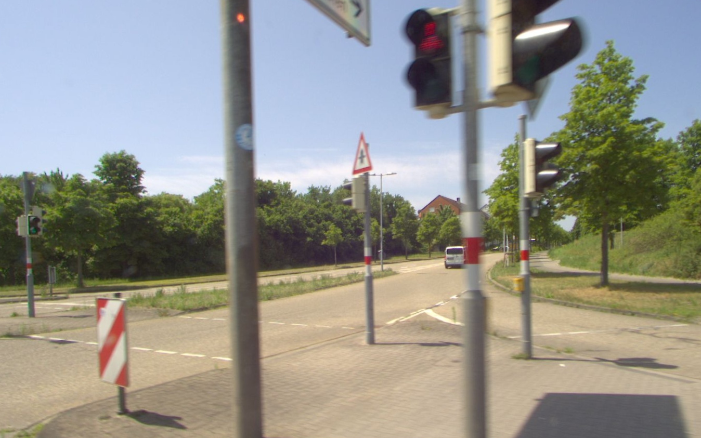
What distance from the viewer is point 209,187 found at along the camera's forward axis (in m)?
59.9

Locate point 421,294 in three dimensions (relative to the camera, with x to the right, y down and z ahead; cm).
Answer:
(310, 315, 2189)

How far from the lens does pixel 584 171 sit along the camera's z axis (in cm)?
1855

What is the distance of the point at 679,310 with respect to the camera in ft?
43.8

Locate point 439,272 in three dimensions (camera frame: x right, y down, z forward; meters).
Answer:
(6.87, 3.98, 38.94)

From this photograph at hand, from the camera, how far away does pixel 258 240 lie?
13.6ft

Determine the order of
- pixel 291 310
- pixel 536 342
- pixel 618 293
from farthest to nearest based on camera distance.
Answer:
pixel 618 293
pixel 291 310
pixel 536 342

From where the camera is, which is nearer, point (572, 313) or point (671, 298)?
point (572, 313)

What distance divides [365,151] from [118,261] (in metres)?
40.7

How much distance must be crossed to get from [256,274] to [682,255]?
25690 millimetres

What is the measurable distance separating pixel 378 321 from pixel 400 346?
161 inches

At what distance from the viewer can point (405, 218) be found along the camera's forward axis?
248 ft

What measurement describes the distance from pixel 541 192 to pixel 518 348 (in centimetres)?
272

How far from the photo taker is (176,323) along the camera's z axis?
1306 centimetres

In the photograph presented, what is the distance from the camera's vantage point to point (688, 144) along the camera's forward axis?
5108 cm

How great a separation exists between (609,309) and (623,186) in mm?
7743

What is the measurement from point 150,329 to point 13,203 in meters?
34.3

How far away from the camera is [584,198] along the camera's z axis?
19.9 metres

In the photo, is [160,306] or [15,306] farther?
[15,306]

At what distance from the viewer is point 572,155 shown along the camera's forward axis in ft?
62.1

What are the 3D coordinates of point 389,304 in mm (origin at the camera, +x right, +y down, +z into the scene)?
(1370, 2874, 17671)

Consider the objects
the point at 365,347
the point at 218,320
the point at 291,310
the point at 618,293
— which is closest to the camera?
the point at 365,347

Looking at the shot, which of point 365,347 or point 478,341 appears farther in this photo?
point 478,341
